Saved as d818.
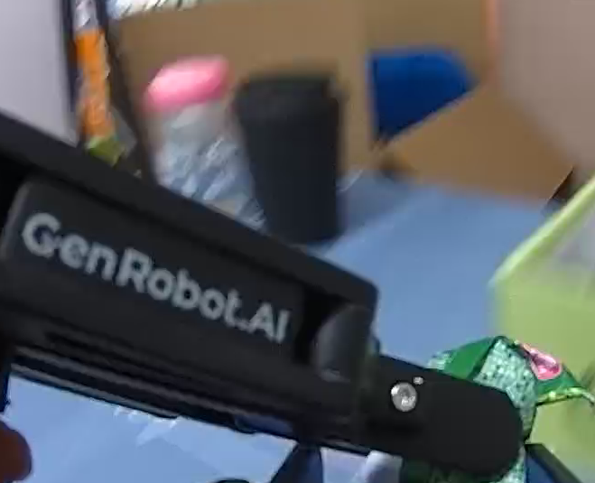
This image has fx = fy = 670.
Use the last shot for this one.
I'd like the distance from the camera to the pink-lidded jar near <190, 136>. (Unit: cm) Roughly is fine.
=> 55
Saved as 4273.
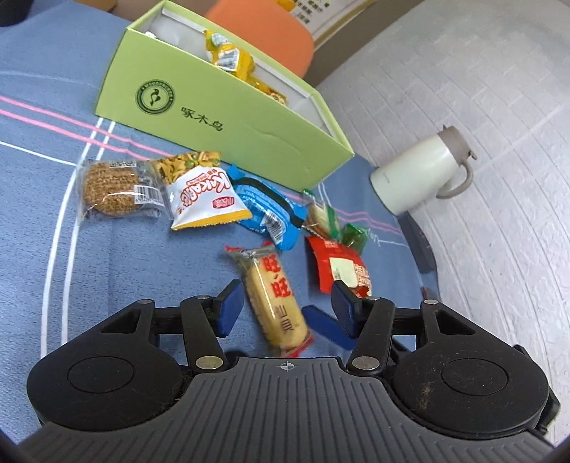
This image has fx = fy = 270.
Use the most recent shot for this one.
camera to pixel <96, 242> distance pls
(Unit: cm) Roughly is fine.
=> 14
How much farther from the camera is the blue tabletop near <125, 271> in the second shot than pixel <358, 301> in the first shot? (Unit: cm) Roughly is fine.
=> 7
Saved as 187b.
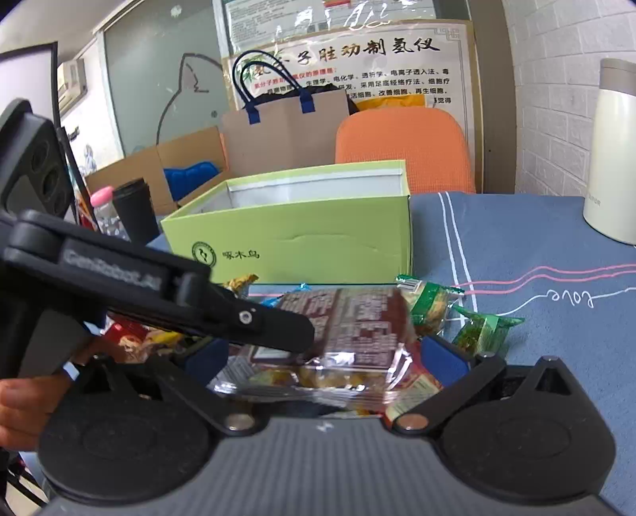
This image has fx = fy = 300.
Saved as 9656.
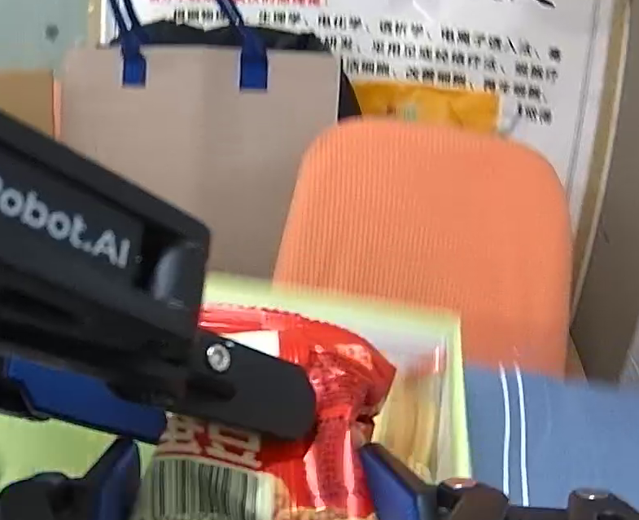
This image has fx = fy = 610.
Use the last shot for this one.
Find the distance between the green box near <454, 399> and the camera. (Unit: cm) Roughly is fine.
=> 28
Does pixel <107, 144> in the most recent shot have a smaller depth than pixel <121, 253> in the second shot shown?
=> No.
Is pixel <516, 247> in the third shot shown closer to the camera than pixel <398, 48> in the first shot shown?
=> Yes.
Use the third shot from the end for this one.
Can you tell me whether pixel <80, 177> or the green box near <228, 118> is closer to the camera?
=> pixel <80, 177>
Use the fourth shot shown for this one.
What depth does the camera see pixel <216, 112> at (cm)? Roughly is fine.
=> 84
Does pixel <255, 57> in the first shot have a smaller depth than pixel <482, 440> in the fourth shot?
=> No.
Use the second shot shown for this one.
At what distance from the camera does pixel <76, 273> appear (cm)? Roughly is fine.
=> 12
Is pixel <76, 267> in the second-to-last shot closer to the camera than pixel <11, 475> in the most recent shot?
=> Yes.
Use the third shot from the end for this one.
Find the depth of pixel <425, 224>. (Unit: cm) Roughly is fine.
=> 64
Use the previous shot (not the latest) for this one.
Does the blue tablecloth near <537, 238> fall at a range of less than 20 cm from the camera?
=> No.
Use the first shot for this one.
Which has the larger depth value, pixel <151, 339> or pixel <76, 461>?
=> pixel <76, 461>
